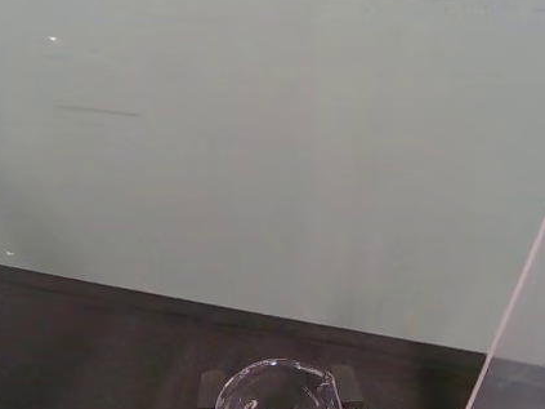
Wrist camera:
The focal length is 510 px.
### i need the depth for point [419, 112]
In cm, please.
Approximately 58.6 cm.

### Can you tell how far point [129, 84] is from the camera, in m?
Approximately 0.639 m.

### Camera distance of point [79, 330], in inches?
Approximately 11.3 in.

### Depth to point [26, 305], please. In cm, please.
Approximately 30.0 cm.

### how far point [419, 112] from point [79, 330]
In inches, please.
Approximately 17.6 in.

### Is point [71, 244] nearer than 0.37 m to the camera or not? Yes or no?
No.

